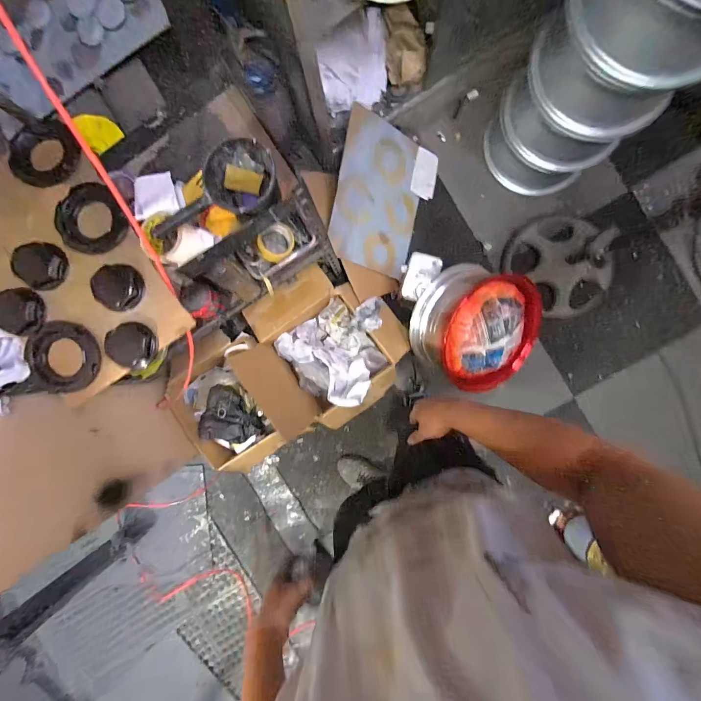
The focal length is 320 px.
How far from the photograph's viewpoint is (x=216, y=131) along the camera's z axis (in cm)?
67.4

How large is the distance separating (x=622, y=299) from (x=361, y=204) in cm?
97.6

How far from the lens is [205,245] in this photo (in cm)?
63.1

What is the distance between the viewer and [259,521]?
4.477ft

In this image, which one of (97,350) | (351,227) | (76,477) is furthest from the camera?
(351,227)

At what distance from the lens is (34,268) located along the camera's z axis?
2.042 ft

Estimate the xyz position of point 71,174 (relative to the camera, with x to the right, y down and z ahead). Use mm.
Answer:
(-569, -358, 647)

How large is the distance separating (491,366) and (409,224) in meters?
0.659

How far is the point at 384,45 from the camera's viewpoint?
1.077m

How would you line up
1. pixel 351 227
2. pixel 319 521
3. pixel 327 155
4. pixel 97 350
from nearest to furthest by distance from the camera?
pixel 97 350, pixel 327 155, pixel 351 227, pixel 319 521

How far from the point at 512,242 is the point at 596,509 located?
3.563 ft

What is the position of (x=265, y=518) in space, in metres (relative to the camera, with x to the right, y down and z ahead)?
(-0.366, 0.718, 1.360)

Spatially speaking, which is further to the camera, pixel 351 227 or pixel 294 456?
pixel 294 456

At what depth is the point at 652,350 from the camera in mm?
1024

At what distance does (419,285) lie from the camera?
107.5cm

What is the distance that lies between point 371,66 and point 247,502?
5.737 ft

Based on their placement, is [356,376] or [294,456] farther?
[294,456]

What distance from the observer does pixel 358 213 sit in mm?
1179

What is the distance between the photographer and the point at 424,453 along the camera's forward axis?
64.6 cm

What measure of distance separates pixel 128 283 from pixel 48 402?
1.399ft

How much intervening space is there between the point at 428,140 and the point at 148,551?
2090 mm

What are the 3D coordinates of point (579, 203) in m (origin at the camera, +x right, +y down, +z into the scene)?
(0.831, -0.533, 1.150)

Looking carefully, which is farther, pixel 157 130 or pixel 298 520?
pixel 298 520
